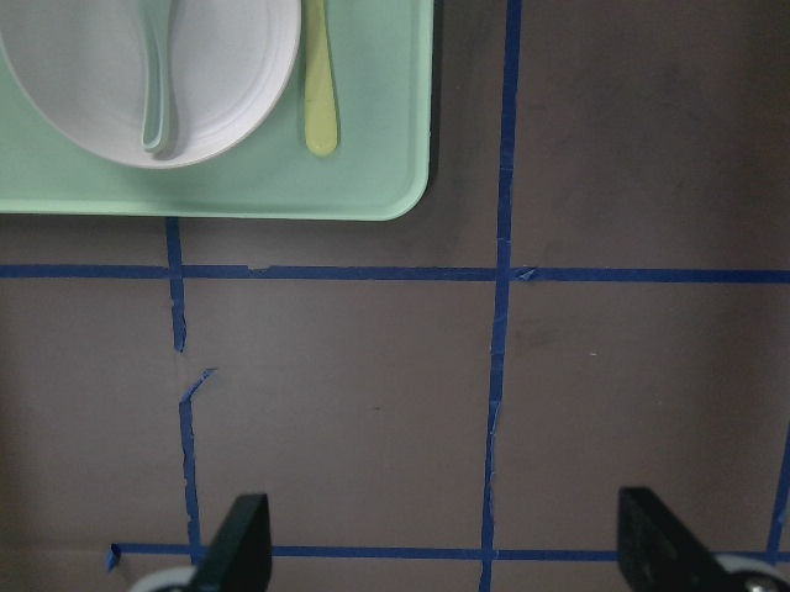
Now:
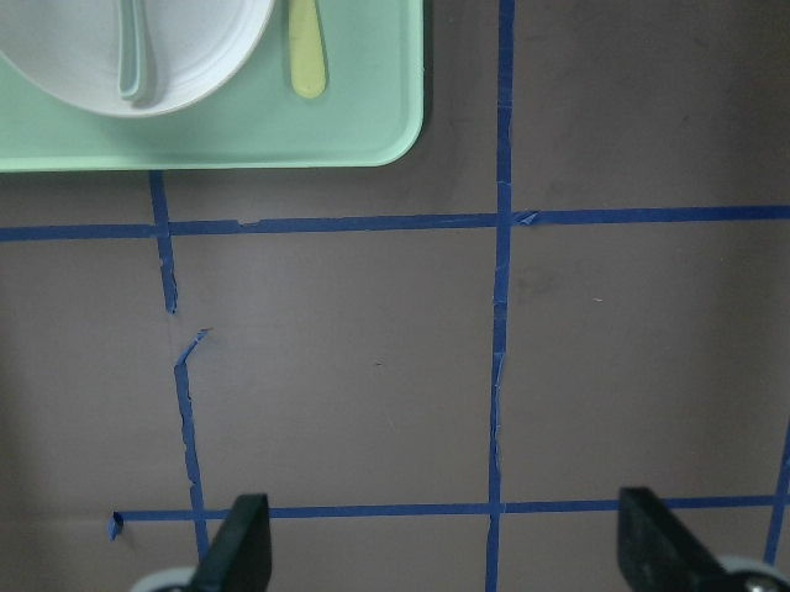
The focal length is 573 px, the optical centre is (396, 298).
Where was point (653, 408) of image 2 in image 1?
[645, 462]
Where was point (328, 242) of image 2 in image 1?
[334, 290]
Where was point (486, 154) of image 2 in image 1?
[488, 213]
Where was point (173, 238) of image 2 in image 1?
[185, 280]
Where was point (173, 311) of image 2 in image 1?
[181, 350]
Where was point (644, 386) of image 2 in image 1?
[636, 440]
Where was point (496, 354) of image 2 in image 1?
[493, 403]
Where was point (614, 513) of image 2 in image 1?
[604, 564]
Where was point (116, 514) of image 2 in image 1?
[114, 546]
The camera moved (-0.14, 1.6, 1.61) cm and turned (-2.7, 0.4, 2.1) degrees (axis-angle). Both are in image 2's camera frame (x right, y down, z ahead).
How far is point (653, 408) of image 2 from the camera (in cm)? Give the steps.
In image 1: (645, 462)
Lens distortion: small
Corrected for the turn = (645, 462) rotated by (2.7, -0.4, -2.1) degrees = (643, 424)
Parallax in y = 424 − 408 = 16 px
Pixels from centre = 424 − 298 = 126 px
Depth = (focal length × move down − pixels from centre × move ahead) / parallax = (573 × 1.6 − 126 × 1.61) / 16 = (916.8 − 202.86) / 16 = 713.94 / 16 = 44.6 cm
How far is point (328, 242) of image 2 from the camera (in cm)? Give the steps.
In image 1: (334, 290)
Lens distortion: small
Corrected for the turn = (334, 290) rotated by (2.7, -0.4, -2.1) degrees = (329, 265)
Parallax in y = 265 − 242 = 23 px
Pixels from centre = 265 − 298 = -33 px
Depth = (focal length × move down − pixels from centre × move ahead) / parallax = (573 × 1.6 − (-33) × 1.61) / 23 = (916.8 − (-53.13)) / 23 = 969.93 / 23 = 42.2 cm
